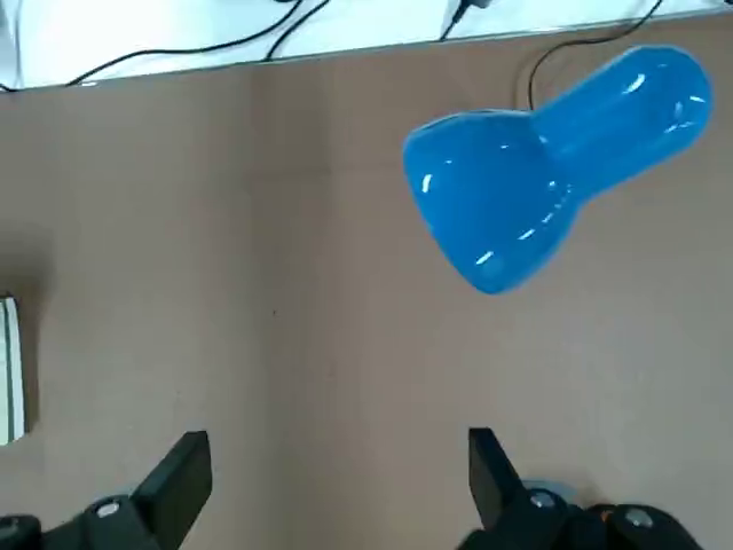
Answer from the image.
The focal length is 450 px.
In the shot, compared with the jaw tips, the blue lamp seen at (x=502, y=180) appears higher.
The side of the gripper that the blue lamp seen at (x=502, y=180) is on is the right.
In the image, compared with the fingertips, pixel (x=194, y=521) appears lower.
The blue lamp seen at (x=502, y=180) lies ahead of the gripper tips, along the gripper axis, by 7cm.
